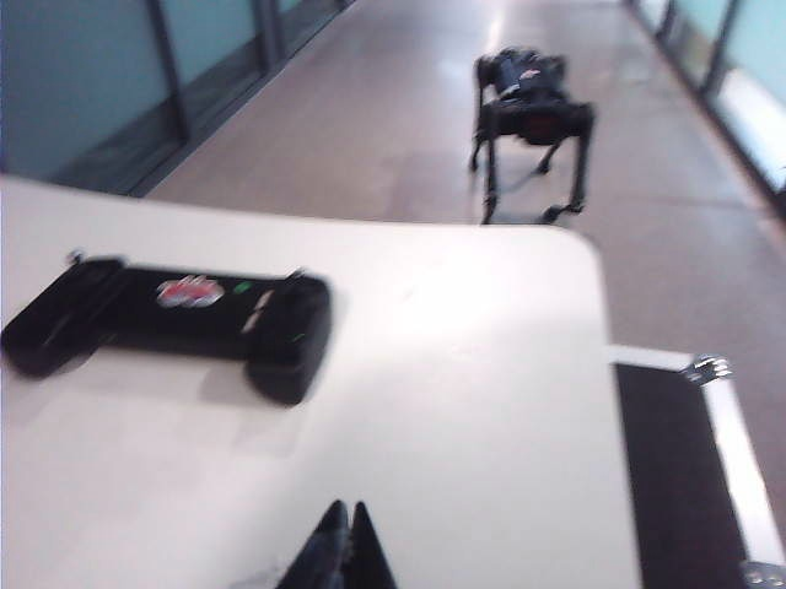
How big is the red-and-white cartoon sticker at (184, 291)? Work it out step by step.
True span ≈ 4.9 cm
Endpoints: (157, 291), (222, 291)
Span in pixels = 222 - 157 = 65 px
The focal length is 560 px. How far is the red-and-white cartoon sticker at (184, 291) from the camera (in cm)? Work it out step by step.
Depth = focal length · true span / span in pixels = 560 · 4.9 / 65 = 42.2 cm
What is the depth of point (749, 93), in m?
2.401
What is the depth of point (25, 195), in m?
0.609
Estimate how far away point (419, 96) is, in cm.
292.1
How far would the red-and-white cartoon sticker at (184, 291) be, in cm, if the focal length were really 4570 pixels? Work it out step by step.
Depth = focal length · true span / span in pixels = 4570 · 4.9 / 65 = 344.5 cm
